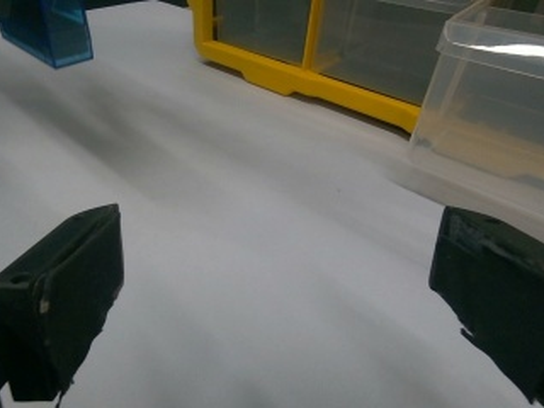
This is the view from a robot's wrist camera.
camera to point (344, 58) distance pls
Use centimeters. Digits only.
31.3
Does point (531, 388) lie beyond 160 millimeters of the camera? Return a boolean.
false
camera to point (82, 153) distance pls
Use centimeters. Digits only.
24.9
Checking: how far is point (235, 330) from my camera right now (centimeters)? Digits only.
15.7
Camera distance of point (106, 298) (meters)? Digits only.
0.080
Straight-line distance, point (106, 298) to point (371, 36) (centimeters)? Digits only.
28.4
